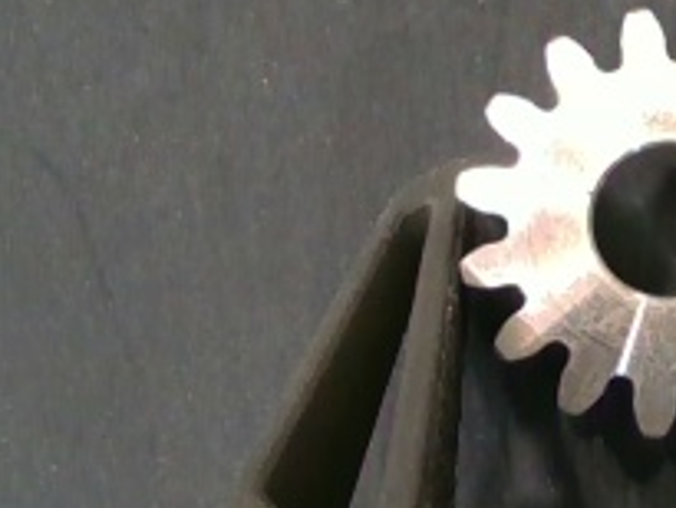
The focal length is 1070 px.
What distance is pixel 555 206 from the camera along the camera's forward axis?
0.110 m

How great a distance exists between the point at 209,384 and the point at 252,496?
5.7 cm

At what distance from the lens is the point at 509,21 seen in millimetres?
127

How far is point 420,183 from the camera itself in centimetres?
12.6

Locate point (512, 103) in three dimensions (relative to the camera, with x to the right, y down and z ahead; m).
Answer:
(0.019, -0.016, 0.112)

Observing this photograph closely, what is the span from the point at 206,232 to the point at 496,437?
4.3 centimetres

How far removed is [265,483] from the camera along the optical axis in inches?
3.22

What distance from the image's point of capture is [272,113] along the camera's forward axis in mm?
134

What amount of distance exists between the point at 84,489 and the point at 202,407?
0.018 meters

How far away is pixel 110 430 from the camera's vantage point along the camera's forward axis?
140 mm

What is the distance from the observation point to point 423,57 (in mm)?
130

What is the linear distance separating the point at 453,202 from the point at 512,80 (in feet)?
0.070

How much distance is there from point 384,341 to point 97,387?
0.051 m

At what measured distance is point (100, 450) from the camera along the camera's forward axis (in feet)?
0.459

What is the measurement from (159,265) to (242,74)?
1.00 inches

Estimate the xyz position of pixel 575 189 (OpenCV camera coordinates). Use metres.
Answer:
(0.025, -0.007, 0.110)

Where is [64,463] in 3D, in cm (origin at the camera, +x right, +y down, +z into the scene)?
(-3.2, 2.6, 14.1)

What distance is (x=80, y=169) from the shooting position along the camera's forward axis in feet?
0.460
